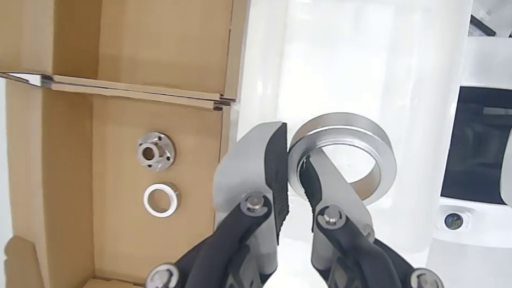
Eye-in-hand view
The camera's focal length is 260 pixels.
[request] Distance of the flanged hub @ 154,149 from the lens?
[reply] 34.8 centimeters from the camera.
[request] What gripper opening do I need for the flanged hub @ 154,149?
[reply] About 5.0 centimeters across.
